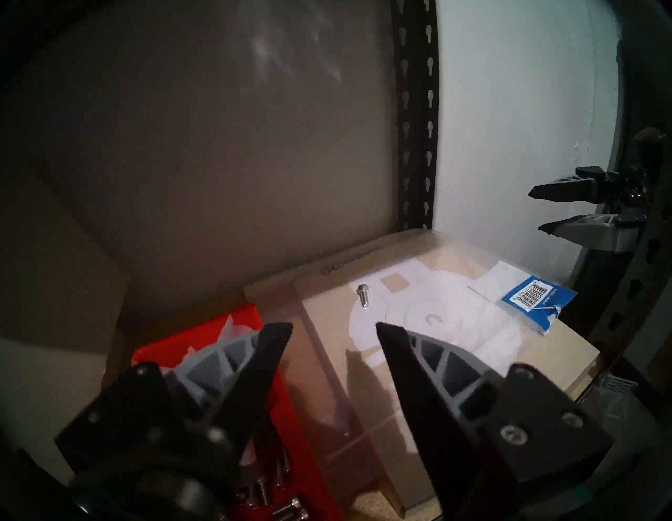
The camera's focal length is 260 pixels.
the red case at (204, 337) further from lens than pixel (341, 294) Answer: no
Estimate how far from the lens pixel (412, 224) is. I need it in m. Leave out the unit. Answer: 0.405
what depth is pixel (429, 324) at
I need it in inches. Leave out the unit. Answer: 7.9
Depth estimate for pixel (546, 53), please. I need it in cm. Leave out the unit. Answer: 36.5
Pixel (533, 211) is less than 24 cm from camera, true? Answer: no
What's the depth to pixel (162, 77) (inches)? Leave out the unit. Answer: 8.1
